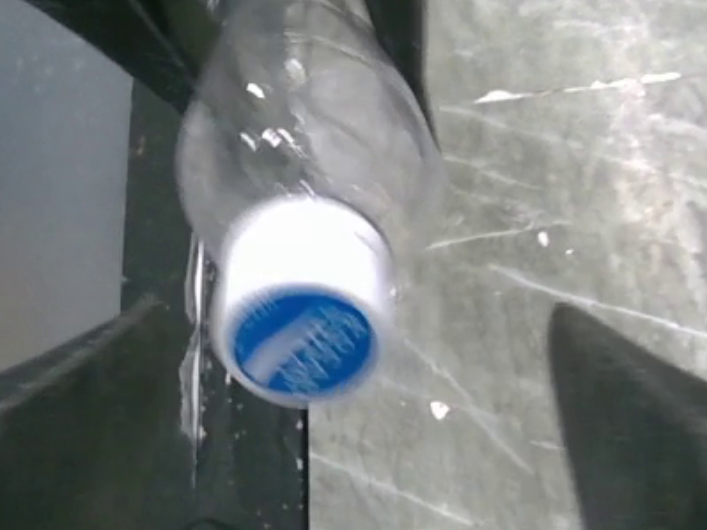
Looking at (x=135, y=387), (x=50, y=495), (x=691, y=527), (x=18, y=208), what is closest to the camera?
(x=691, y=527)

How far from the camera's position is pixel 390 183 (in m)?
0.14

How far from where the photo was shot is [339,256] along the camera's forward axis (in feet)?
0.37

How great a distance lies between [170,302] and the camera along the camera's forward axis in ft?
1.37

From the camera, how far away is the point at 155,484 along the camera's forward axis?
39.8 centimetres

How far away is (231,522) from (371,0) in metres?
0.30

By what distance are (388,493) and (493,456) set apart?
0.190ft

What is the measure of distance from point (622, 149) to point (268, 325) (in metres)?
0.31

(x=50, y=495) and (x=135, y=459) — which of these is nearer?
(x=50, y=495)

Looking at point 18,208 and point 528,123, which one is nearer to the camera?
point 528,123

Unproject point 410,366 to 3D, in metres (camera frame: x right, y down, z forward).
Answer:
(0.031, 0.054, 0.376)

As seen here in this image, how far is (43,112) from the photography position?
0.47 metres

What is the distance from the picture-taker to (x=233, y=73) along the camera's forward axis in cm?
14.7

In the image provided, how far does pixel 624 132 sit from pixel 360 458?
0.740 ft

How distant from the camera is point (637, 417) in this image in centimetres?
9.4

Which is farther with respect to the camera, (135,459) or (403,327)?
(403,327)

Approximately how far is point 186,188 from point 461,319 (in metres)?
0.25

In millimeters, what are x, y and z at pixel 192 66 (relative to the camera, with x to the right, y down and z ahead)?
(-42, -52, 181)

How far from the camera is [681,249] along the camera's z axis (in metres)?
0.35

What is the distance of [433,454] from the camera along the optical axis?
1.195 feet

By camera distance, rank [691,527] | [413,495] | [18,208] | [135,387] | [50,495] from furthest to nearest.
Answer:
[18,208] → [413,495] → [135,387] → [50,495] → [691,527]

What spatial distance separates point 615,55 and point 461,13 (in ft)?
0.31

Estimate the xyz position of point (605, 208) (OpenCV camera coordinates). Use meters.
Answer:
(0.134, -0.030, 0.364)
